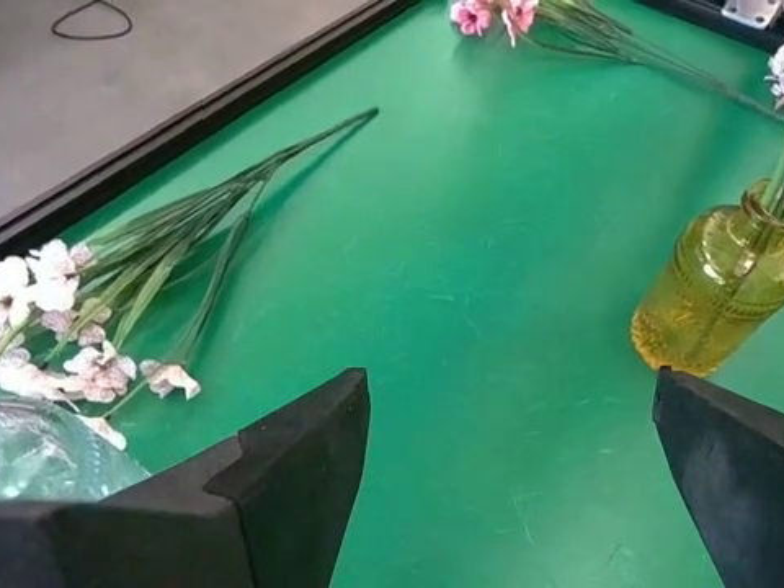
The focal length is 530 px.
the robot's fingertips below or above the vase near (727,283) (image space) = below
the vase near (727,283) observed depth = 259 millimetres
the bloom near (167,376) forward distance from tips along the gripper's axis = 158 millimetres
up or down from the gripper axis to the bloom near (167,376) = down
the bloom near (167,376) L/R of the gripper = left
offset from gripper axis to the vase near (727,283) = 117 millimetres right / 26 millimetres down
